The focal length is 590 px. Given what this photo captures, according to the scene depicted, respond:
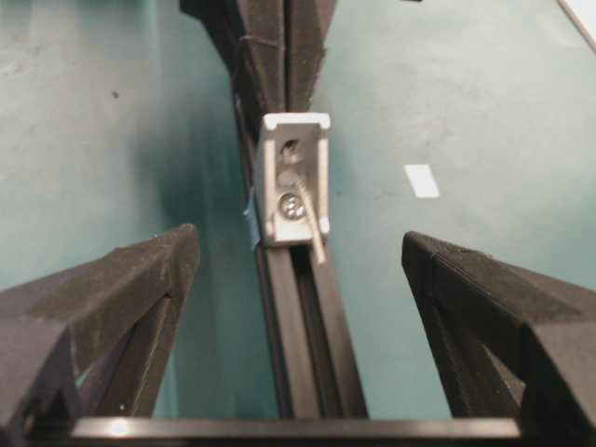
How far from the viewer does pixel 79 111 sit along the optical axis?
247mm

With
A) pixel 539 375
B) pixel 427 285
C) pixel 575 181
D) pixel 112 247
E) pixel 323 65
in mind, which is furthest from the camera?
pixel 323 65

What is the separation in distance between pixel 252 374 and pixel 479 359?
0.082 m

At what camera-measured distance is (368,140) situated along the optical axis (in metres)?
0.263

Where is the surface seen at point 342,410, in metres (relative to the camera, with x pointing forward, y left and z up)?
(0.147, -0.014, -0.047)

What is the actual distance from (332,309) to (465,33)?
0.727 ft

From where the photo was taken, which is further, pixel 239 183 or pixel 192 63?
pixel 192 63

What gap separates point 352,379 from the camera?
152 mm

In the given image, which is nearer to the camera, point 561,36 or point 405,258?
point 405,258

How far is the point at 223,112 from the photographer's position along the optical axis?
259mm

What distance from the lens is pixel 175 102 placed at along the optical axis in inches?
10.17

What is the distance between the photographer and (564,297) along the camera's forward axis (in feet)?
0.337

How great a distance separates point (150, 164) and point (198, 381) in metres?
0.092

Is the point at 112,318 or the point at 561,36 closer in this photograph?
the point at 112,318

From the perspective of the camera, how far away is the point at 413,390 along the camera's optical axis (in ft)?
0.638

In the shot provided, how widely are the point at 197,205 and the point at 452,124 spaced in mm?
129

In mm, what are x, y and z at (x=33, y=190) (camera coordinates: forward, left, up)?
(220, 95, 11)

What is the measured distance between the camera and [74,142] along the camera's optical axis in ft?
0.775

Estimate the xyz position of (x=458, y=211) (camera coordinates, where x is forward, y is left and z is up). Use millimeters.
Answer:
(245, -71, 3)

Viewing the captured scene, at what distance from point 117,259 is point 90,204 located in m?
0.090

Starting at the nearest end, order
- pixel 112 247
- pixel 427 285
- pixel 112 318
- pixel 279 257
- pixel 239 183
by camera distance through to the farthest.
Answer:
pixel 112 318
pixel 427 285
pixel 279 257
pixel 112 247
pixel 239 183

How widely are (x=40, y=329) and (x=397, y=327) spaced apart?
139 mm

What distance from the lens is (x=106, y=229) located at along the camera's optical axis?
214 mm
